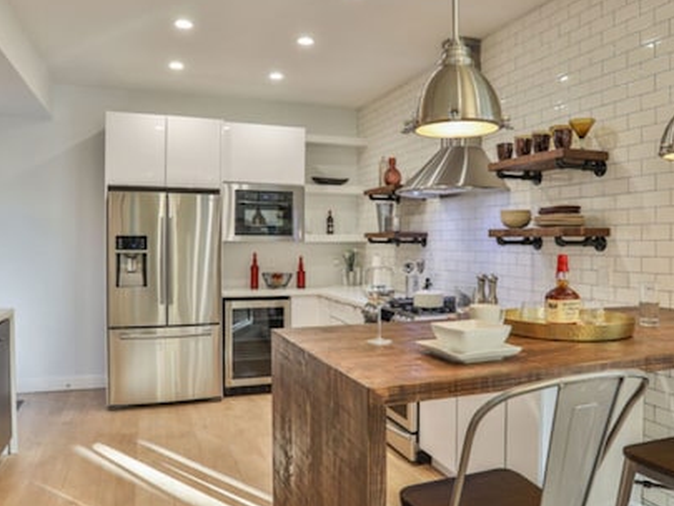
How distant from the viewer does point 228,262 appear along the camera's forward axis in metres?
5.58

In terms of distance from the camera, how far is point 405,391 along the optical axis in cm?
130

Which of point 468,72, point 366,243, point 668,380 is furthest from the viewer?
point 366,243

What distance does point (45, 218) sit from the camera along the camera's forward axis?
5.08 metres

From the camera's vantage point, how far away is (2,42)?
10.4 ft

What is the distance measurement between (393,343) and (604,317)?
2.82 feet

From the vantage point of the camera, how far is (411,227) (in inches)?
197

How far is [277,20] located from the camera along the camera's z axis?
11.9 feet

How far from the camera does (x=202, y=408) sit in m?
4.66

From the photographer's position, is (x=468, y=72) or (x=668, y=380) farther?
(x=668, y=380)

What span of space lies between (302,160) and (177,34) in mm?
1754

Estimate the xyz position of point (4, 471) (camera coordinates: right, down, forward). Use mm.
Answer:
(-1982, 1302, 3341)

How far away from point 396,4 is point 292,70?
1.51 m

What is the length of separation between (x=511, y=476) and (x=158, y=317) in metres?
3.60

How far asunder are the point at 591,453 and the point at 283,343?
3.21ft

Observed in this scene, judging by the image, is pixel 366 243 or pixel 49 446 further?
pixel 366 243

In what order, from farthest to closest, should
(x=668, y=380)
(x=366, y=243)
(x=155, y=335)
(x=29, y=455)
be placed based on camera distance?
(x=366, y=243), (x=155, y=335), (x=29, y=455), (x=668, y=380)

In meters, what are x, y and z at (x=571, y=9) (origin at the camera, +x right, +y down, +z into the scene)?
(1.33, -1.38, 3.15)

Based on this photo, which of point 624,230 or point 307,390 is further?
point 624,230

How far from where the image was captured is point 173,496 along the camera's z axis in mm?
3040

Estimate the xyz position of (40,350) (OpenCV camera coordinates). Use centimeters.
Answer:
(-270, 89, 510)

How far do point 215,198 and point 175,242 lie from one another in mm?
501

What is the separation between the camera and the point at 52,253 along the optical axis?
5.11m
